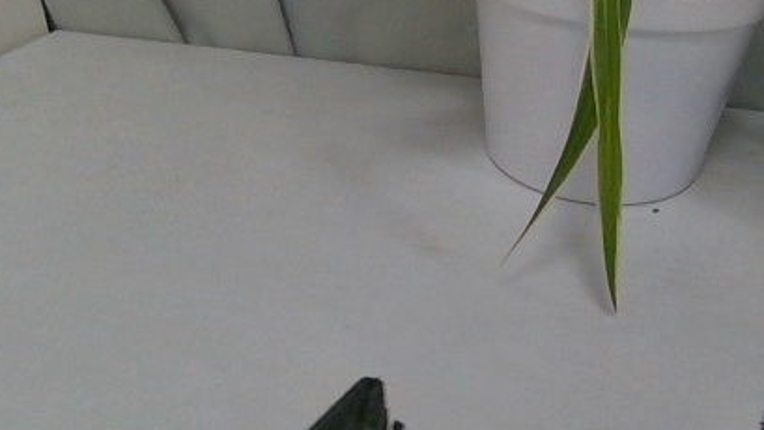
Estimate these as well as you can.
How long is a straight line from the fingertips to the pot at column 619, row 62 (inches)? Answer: 9.1 inches.
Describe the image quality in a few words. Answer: Slightly grainy, soft, with muted colours.
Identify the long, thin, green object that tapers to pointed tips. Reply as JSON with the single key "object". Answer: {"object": "plant leaves"}
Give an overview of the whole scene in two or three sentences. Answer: A white plant pot stands on a mostly empty pale surface, with narrow green leaves hanging down in front of it. Behind it is a greyish backdrop with a few dark seams or lines. A dark pointed shape, probably part of the gripper, pokes in at the bottom edge.
